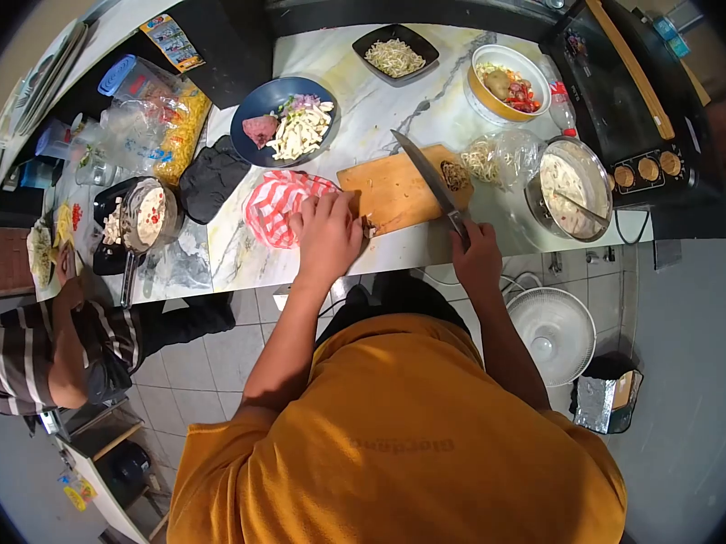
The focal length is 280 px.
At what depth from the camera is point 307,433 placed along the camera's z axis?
21.0cm

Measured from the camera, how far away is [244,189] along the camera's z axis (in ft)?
1.61

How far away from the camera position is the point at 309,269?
1.249ft

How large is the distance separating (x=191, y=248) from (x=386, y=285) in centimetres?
96.2

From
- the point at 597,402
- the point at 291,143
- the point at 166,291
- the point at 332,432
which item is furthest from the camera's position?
the point at 597,402

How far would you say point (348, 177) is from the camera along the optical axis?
1.571 feet

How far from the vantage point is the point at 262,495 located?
0.481 feet

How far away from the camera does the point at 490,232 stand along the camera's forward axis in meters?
0.43

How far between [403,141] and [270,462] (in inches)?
20.37

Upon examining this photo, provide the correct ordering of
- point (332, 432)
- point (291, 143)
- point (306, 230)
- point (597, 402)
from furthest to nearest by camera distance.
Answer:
point (597, 402) → point (291, 143) → point (306, 230) → point (332, 432)

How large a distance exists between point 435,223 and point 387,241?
9.3 centimetres

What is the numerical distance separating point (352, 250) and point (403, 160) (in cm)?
20.6

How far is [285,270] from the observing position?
1.644 feet

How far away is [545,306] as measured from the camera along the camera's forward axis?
102.6 cm

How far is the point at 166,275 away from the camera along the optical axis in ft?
1.65

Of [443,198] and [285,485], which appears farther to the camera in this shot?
[443,198]

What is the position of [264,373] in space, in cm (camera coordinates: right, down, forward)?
(-13.8, 14.0, 35.2)

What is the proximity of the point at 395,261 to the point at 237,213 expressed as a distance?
313mm

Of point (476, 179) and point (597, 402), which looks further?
point (597, 402)

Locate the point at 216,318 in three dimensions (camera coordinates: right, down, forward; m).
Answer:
(-0.756, 0.234, 1.283)

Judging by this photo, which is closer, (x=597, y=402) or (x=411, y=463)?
(x=411, y=463)

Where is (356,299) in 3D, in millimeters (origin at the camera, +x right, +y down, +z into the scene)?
(-31, 140, 1438)

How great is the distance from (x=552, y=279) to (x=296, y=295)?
1.58 metres
